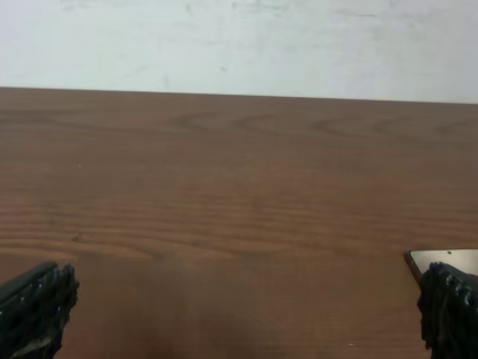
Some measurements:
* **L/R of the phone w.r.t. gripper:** right
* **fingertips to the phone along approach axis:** 0.179 m
